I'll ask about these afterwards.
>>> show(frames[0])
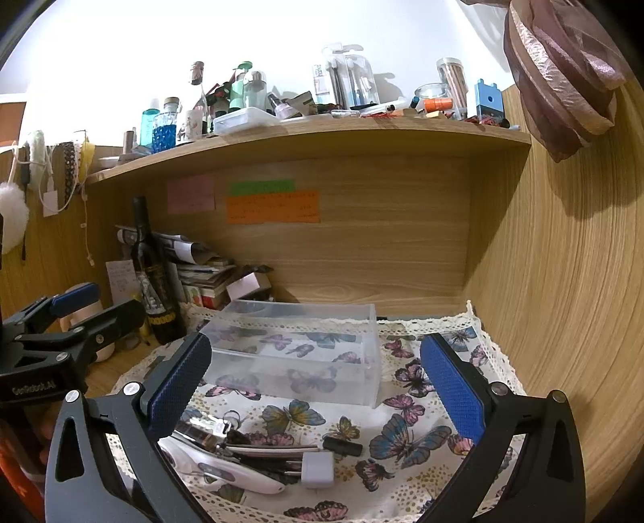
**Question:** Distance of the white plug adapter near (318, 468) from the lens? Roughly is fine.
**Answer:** I'd say 166 millimetres.

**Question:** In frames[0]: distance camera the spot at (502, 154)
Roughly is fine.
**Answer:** It's about 272 millimetres away.

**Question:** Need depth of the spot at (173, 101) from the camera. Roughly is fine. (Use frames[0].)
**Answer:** Its depth is about 304 millimetres.

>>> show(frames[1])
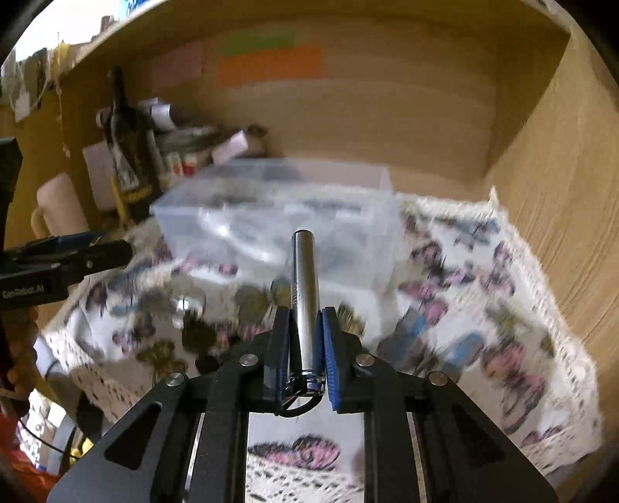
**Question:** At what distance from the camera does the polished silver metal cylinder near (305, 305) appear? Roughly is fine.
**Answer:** Close to 114 millimetres.

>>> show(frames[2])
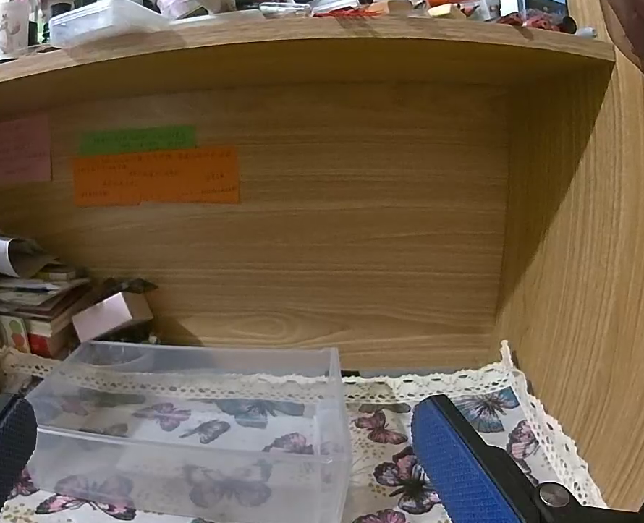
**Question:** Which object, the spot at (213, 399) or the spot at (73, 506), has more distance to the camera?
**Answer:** The spot at (213, 399), by depth.

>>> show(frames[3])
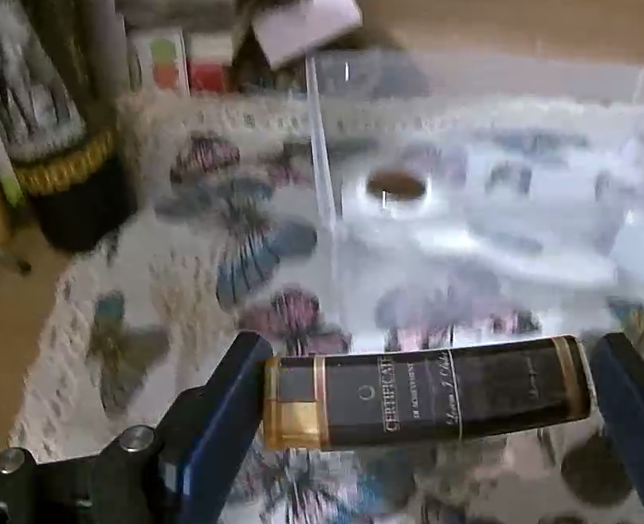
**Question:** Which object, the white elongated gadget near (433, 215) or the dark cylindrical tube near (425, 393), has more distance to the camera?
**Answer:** the white elongated gadget

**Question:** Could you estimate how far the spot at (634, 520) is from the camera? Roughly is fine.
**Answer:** Its depth is about 146 millimetres.

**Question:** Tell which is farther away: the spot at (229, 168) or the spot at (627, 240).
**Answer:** Looks like the spot at (229, 168).

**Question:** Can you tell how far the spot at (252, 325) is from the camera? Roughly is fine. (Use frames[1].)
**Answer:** Somewhere near 195 millimetres.

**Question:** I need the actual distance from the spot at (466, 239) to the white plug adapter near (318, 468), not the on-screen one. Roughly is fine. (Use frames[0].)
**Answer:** I get 480 millimetres.

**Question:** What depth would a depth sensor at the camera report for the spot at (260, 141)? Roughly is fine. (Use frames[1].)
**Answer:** I'd say 408 millimetres.

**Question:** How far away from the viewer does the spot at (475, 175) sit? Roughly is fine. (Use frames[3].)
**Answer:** Approximately 312 millimetres.

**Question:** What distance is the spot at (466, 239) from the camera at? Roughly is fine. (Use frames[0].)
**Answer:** The camera is 445 millimetres from the spot at (466, 239).

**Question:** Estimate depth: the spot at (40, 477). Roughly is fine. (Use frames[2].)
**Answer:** That's 270 millimetres.

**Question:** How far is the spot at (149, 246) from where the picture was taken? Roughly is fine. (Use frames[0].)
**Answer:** 378 millimetres from the camera.

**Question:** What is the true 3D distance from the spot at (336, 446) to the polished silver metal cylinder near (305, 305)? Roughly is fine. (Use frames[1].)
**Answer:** Somewhere around 98 millimetres.

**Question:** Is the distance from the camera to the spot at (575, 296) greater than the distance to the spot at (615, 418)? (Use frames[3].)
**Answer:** Yes

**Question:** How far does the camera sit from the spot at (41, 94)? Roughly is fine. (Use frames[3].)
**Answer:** Around 203 millimetres.

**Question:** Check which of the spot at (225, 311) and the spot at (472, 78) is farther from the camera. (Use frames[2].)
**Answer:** That would be the spot at (225, 311).

